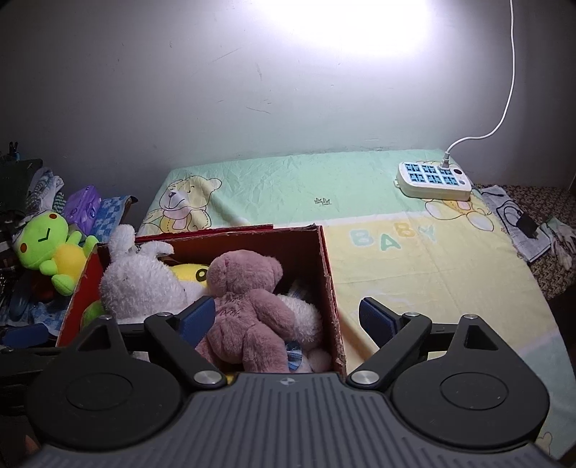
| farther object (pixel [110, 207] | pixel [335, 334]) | pixel [110, 207] |
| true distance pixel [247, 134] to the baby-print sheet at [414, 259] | 464 millimeters |
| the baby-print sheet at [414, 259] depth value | 401 millimeters |
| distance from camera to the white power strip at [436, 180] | 498 millimeters |
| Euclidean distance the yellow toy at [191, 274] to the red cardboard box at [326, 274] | 142 millimeters |
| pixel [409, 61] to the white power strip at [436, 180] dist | 292 millimeters |
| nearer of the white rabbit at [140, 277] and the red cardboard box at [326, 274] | the white rabbit |
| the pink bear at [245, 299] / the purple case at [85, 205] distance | 551 millimeters |
